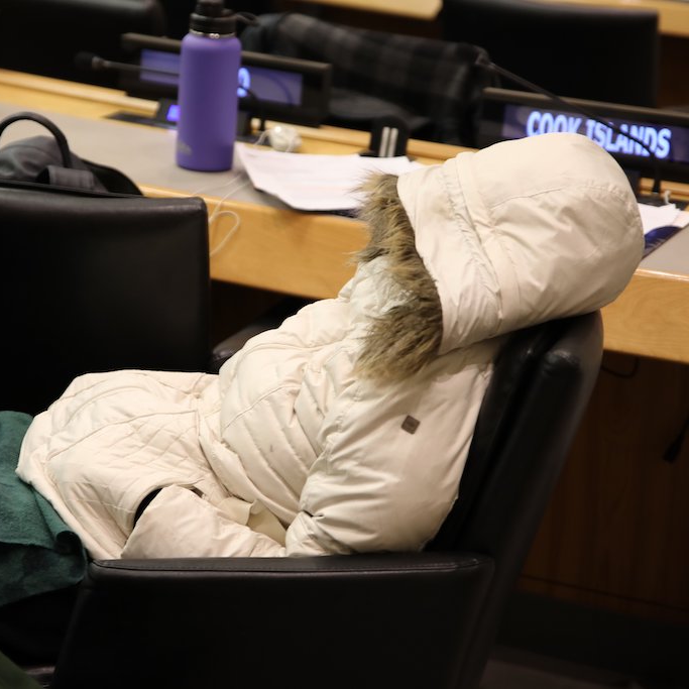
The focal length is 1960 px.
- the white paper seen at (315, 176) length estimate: 0.28 m.
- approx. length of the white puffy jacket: 0.76 m.
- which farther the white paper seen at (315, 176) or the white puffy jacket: The white paper.
